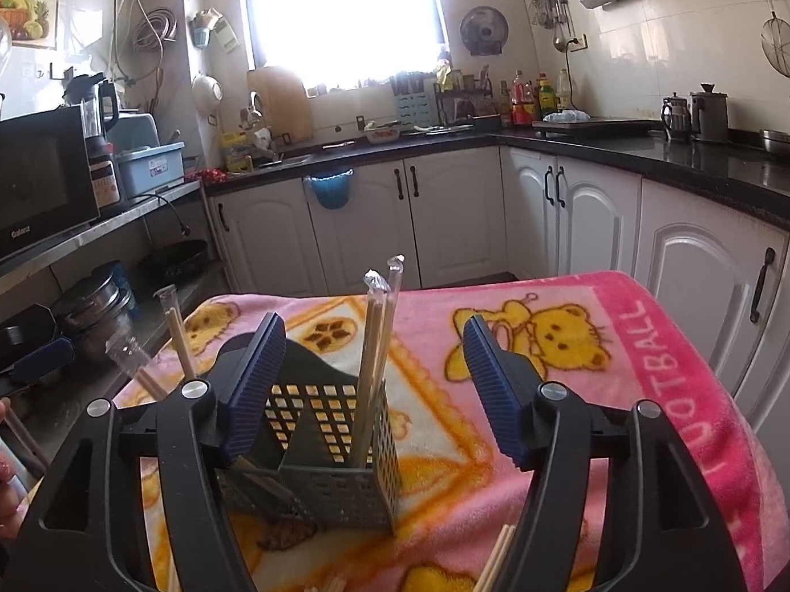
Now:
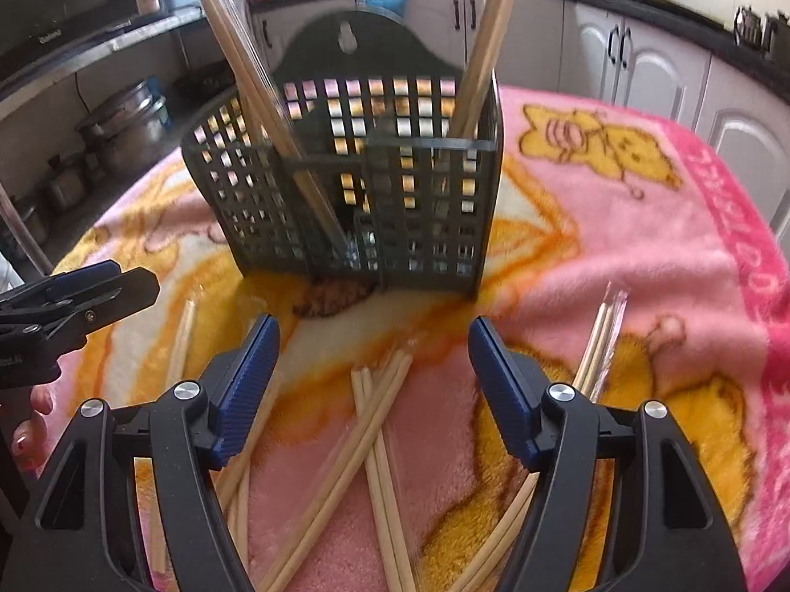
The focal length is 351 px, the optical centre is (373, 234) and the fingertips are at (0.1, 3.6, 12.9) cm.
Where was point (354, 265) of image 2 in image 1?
[298, 516]
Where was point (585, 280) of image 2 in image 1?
[490, 506]
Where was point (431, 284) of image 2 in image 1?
[359, 527]
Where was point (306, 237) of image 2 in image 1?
[256, 500]
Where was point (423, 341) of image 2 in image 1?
[354, 569]
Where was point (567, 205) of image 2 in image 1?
[484, 432]
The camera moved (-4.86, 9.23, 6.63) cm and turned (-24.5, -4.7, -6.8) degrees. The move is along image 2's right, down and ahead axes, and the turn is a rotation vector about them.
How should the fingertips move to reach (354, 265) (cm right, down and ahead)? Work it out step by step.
In image 1: (298, 516)
Lens distortion: too large to triangulate
Depth ≈ 22.3 cm
Right of the camera = (x − centre x) × depth / focal length = (354 − 373) × 22.3 / 351 = -1.2 cm
Down from the camera = (y − centre y) × depth / focal length = (265 − 234) × 22.3 / 351 = 2.0 cm
Offset = (right, down, depth) − fingertips = (-1.2, 2.0, 22.3) − (0.1, 3.6, 12.9) = (-1.3, -1.6, 9.4) cm
Between the fingers? no
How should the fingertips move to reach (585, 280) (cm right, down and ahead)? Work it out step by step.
In image 1: (490, 506)
Lens distortion: too large to triangulate
Depth ≈ 19.7 cm
Right of the camera ≈ 13.8 cm
Down from the camera ≈ 3.0 cm
Offset = (right, down, depth) − fingertips = (13.8, 3.0, 19.7) − (0.1, 3.6, 12.9) = (13.7, -0.6, 6.8) cm
Between the fingers? no
